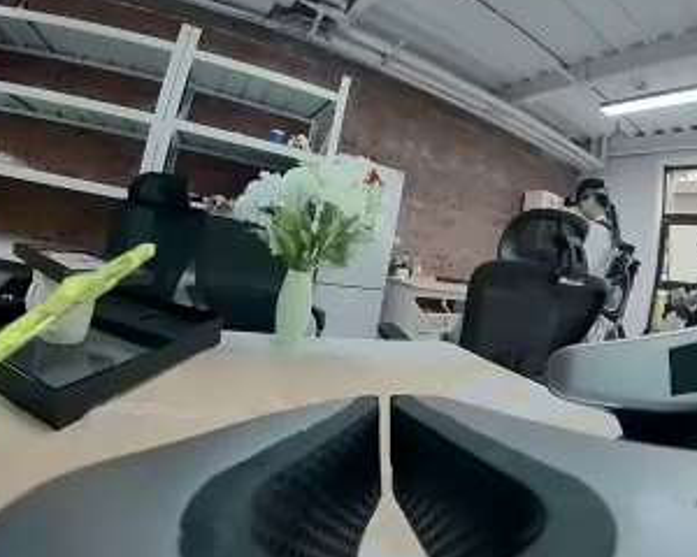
Distance of pixel (396, 200) from the lens?
(1) 2.31 m
(2) 1.29 m
(3) 4.15 m
(4) 0.72 m

(1) 2.31 m

Going by depth from the camera, is pixel (640, 367) the nearer one relative to pixel (365, 87)?
(1) Yes
(2) No

(1) Yes

So how far away from us is pixel (419, 312) in this picture?
(1) 2.53 m
(2) 4.33 m

(1) 2.53 m

Let me know the depth of pixel (361, 117).
(1) 4.48 m
(2) 2.73 m

(2) 2.73 m

Report the depth value at pixel (435, 59).
(1) 19.12 m
(2) 5.37 m
(3) 10.14 m
(4) 2.85 m

(4) 2.85 m

